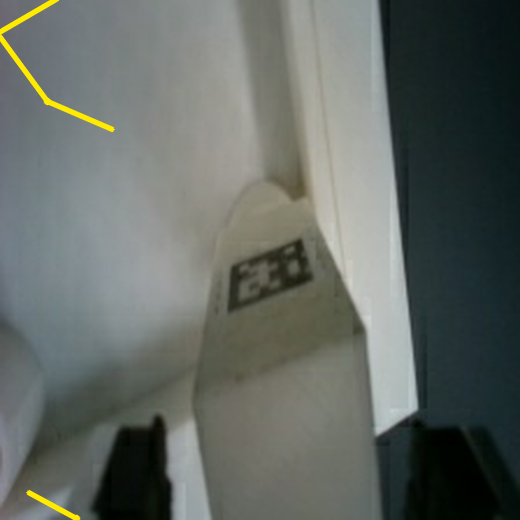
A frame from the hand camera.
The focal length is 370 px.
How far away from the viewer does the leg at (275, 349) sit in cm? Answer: Approximately 6.7 centimetres.
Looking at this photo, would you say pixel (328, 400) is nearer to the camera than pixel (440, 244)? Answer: Yes.
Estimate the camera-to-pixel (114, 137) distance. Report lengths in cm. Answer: Approximately 14.1 centimetres.
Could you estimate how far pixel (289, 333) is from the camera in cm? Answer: Approximately 7.0 centimetres.
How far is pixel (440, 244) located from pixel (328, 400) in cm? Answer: Approximately 11.6 centimetres.
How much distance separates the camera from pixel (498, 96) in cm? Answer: Approximately 15.1 centimetres.
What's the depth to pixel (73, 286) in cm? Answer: Approximately 14.8 centimetres.
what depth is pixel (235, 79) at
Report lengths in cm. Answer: Approximately 14.0 centimetres.
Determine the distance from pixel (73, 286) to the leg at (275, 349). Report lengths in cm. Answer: Approximately 11.3 centimetres.
